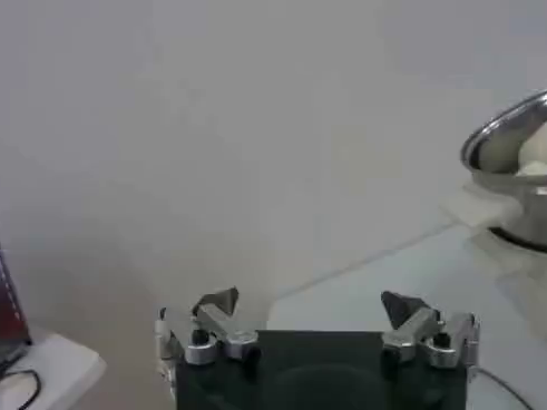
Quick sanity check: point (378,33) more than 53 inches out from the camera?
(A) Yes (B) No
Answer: (B) No
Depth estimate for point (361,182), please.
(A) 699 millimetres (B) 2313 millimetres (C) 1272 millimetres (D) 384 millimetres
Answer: (A) 699 millimetres
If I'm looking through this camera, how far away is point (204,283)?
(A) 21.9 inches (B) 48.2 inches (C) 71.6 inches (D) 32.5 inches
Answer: (D) 32.5 inches
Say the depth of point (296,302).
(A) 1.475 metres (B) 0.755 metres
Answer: (B) 0.755 metres
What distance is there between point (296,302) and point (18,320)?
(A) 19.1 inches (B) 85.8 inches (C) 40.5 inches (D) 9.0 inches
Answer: (A) 19.1 inches
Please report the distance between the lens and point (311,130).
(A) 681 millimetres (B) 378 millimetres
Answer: (A) 681 millimetres
